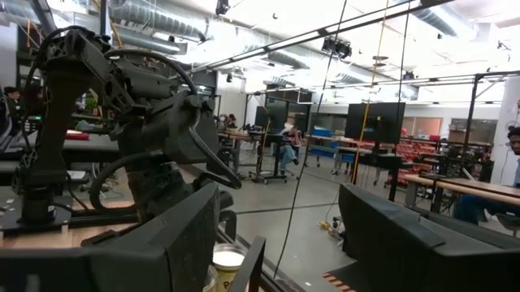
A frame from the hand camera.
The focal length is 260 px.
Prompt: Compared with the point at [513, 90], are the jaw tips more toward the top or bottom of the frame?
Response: Bottom

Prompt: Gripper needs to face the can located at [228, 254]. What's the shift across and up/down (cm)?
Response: Left 5.6 cm and down 23.5 cm

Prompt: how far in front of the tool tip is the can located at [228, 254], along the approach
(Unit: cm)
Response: 21.7 cm

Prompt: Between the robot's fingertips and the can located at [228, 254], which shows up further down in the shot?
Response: The can located at [228, 254]

